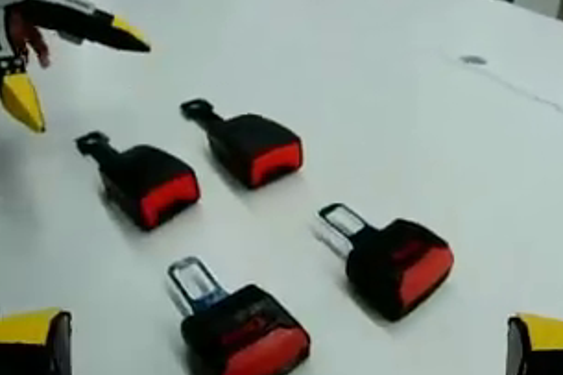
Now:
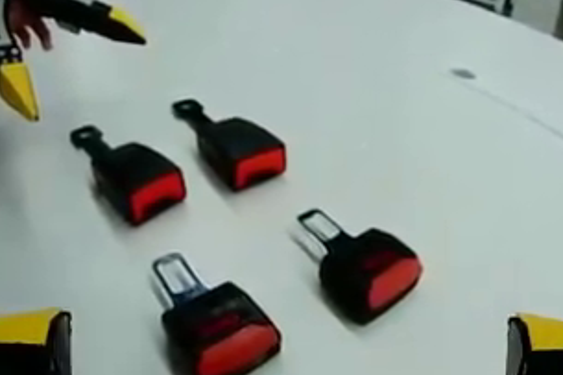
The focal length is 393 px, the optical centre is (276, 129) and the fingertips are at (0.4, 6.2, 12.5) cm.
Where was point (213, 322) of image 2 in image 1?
[236, 328]
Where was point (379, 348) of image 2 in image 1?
[413, 344]
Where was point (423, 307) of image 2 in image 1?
[457, 298]
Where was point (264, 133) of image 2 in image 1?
[278, 128]
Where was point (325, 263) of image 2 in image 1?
[351, 258]
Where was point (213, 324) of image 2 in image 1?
[237, 330]
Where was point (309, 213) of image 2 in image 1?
[330, 207]
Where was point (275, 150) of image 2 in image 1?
[291, 145]
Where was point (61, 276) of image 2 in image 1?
[74, 287]
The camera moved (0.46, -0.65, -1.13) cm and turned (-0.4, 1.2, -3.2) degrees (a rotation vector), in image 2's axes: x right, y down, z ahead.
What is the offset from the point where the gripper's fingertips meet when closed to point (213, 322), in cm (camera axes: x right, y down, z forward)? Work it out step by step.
Same point in image 1: (236, 328)
Lens distortion: too large to triangulate
Depth by eye ≈ 17.7 cm
Right of the camera ≈ -3.1 cm
Down from the camera ≈ 9.6 cm
From the fingertips = (right, down, depth) - fingertips = (-3.1, 9.6, 17.7) - (0.4, 6.2, 12.5) = (-3.5, 3.4, 5.2) cm
Between the fingers? no
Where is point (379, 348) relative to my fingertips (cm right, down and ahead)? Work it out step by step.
Same point in image 1: (413, 344)
Lens distortion: too large to triangulate
Depth by eye ≈ 19.6 cm
Right of the camera ≈ 5.9 cm
Down from the camera ≈ 12.6 cm
From the fingertips = (right, down, depth) - fingertips = (5.9, 12.6, 19.6) - (0.4, 6.2, 12.5) = (5.5, 6.4, 7.1) cm
Between the fingers? no
